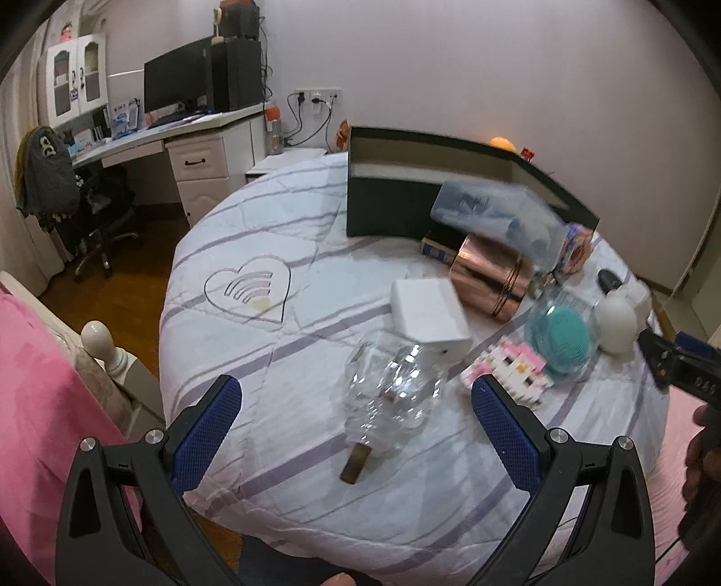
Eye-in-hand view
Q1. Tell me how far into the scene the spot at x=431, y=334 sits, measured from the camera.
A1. ~14.1 centimetres.

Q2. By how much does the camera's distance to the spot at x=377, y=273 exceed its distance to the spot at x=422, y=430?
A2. ~8.0 centimetres.

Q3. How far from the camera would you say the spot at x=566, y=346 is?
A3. ~13.2 centimetres.

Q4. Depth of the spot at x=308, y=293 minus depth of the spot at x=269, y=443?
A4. ~6.9 centimetres.

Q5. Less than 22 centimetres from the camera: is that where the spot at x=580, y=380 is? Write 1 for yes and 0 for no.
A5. 1

